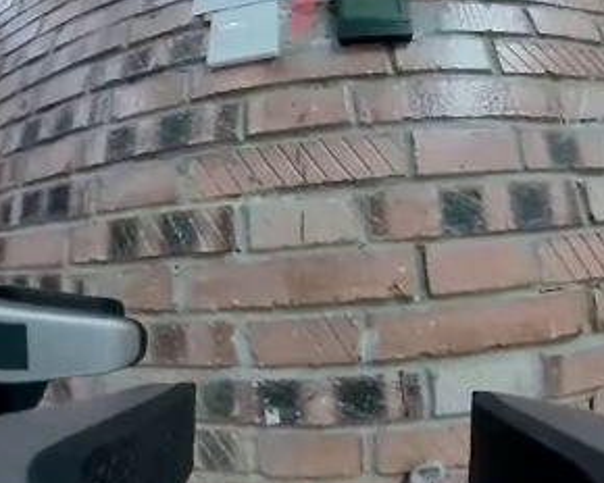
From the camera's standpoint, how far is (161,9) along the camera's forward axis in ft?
1.262

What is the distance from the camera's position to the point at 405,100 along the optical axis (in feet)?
1.016

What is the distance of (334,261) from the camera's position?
11.95 inches

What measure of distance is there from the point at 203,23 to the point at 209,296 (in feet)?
1.155

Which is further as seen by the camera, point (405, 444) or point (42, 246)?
point (42, 246)

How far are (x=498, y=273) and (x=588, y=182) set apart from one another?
0.156 m

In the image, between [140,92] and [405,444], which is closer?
[405,444]

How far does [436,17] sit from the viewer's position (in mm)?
315

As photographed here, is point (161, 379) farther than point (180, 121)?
No

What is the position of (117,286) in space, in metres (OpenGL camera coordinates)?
(-0.214, -0.052, -0.341)

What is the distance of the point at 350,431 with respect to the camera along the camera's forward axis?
0.281 meters

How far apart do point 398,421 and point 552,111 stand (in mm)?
378

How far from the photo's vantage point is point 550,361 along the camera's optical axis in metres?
0.255

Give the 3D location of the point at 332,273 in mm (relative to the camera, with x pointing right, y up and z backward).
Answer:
(29, -31, -303)

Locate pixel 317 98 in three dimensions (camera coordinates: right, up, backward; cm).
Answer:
(1.5, 15.5, -32.5)

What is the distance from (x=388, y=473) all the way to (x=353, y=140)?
0.345 meters

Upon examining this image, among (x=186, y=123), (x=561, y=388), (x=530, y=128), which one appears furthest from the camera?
(x=186, y=123)

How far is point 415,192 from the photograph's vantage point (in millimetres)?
298

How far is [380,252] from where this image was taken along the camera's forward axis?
29.7cm

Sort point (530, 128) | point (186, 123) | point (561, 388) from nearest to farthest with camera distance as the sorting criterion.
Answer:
1. point (561, 388)
2. point (530, 128)
3. point (186, 123)

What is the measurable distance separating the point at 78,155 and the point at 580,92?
25.37 inches

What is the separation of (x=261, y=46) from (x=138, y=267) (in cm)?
29.0

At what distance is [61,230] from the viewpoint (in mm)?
366
